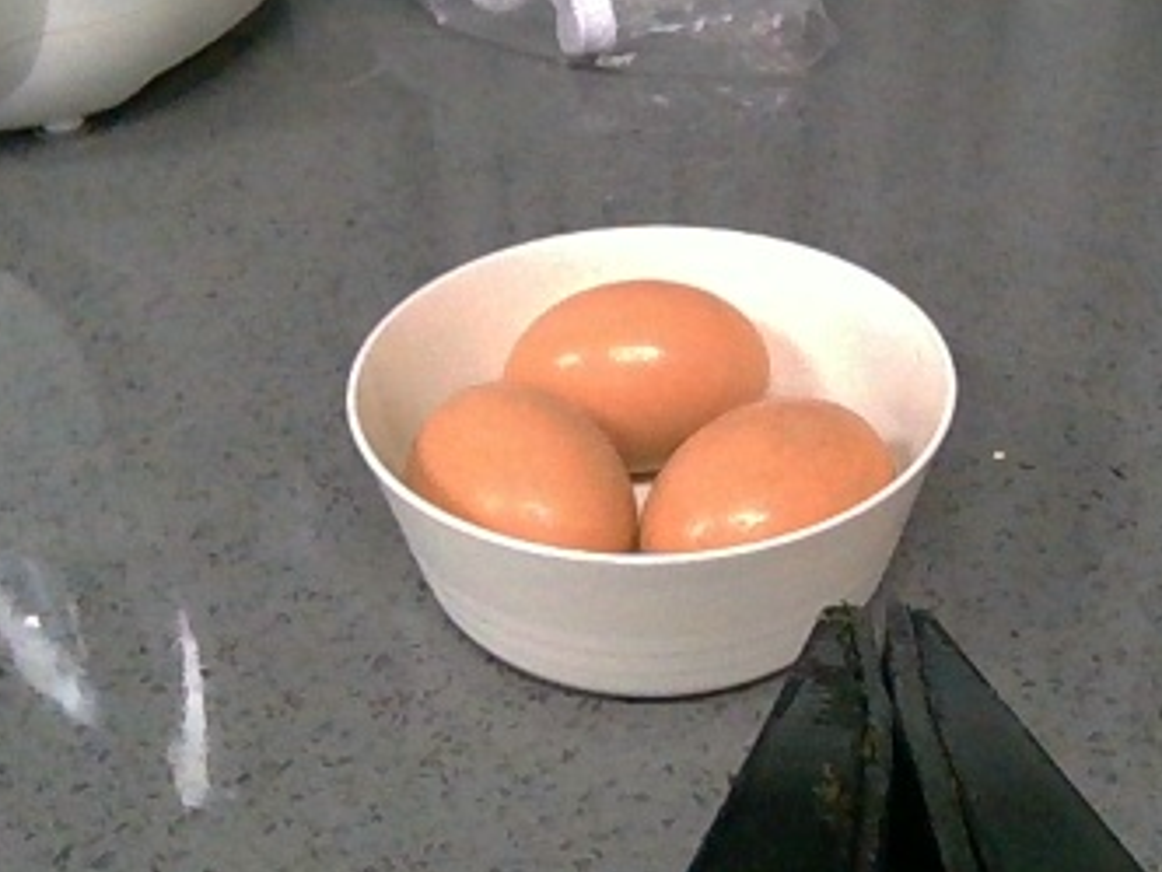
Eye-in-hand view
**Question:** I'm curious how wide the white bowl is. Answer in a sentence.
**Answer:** Side to side, the width of the white bowl is about 4.2 inches.

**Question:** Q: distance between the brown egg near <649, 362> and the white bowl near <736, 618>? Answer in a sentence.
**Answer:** Taking depth into account, the brown egg near <649, 362> and the white bowl near <736, 618> are 2.6 inches apart.

